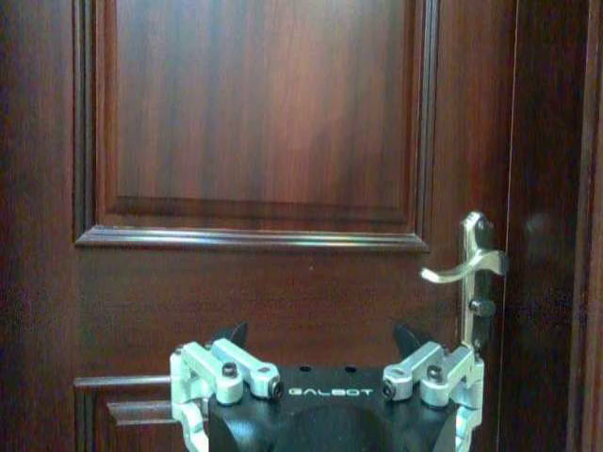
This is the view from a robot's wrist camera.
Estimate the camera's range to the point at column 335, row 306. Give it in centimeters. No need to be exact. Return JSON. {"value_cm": 42}
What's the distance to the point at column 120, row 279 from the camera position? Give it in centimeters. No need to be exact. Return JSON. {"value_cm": 38}
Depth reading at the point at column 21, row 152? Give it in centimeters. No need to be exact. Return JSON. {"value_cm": 36}
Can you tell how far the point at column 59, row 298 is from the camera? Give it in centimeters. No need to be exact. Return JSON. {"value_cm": 37}
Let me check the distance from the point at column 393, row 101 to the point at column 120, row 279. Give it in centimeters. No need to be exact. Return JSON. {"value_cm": 40}
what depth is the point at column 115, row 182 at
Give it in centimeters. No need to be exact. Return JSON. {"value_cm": 38}
